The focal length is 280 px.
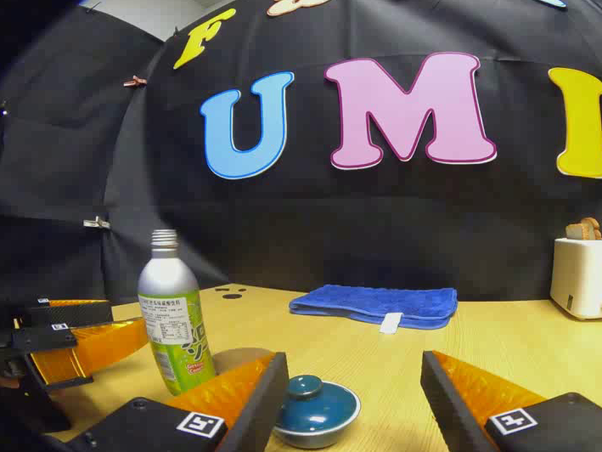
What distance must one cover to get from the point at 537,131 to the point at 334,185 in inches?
19.66

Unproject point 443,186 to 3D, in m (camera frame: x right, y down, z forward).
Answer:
(0.303, -0.102, 0.523)

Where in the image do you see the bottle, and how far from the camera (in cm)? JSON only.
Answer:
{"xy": [173, 322], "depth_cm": 19.3}

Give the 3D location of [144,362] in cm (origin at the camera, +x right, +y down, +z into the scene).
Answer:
(-24.2, 21.4, 30.5)

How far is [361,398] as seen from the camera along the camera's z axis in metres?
0.23

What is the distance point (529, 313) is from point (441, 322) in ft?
0.66

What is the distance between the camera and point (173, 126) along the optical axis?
85.3cm

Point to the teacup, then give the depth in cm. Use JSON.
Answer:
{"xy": [317, 413], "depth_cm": 14.1}

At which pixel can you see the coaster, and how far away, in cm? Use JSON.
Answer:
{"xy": [236, 355], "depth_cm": 31.7}

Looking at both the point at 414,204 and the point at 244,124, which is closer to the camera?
the point at 414,204

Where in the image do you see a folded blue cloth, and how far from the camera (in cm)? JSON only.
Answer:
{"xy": [374, 304], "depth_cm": 54.1}

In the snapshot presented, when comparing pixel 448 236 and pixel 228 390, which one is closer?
pixel 228 390

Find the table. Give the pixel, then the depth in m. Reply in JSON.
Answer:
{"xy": [571, 351], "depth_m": 0.187}

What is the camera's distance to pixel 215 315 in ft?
1.87

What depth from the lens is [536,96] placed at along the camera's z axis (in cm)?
35.7

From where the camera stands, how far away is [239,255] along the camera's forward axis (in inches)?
33.00

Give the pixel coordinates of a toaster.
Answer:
[590, 276]

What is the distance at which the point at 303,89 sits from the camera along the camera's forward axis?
2.087 feet

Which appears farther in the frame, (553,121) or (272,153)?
(272,153)

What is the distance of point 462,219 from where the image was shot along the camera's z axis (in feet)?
1.69

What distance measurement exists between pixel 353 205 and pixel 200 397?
58.8 cm

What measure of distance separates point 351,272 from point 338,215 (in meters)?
0.17

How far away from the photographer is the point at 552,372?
0.543ft
